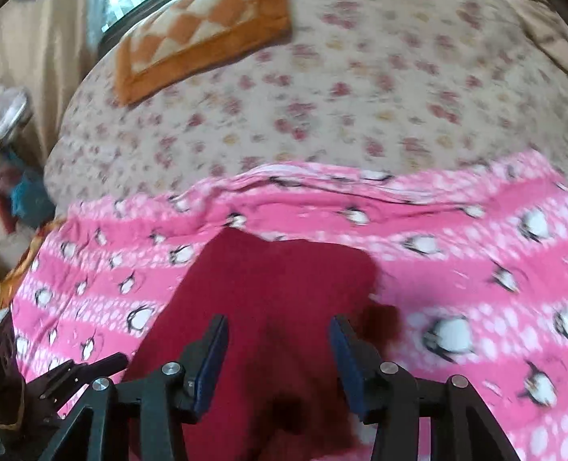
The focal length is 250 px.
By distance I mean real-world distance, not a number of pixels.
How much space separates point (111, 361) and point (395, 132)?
463mm

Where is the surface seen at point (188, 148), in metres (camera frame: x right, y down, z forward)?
(-0.174, -0.156, 0.416)

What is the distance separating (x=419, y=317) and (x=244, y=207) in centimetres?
29.5

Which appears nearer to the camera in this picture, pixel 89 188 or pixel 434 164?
pixel 434 164

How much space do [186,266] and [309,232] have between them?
0.201 m

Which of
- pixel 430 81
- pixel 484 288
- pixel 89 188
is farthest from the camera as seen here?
pixel 89 188

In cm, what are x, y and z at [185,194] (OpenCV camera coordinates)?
(-16.1, -6.2, 38.4)

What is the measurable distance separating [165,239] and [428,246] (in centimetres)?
44.9

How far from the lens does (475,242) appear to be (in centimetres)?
25.7

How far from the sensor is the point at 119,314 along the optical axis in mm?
309

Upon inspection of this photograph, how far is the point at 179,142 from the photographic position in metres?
0.418

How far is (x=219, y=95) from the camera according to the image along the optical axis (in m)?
0.383

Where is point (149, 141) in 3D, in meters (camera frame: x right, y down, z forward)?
(-0.276, -0.193, 0.440)

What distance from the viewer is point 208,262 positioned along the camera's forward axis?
0.849ft

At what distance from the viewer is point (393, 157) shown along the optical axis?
335mm

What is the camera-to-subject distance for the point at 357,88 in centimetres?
33.3

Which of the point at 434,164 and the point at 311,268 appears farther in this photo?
the point at 434,164

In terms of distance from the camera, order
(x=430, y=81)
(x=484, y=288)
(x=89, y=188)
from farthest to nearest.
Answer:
(x=89, y=188)
(x=430, y=81)
(x=484, y=288)

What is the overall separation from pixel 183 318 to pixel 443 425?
8.42 inches

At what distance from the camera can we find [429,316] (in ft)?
0.657

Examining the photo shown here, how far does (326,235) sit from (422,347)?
0.195 meters

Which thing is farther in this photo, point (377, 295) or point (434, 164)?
point (434, 164)

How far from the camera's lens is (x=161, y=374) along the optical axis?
0.215ft
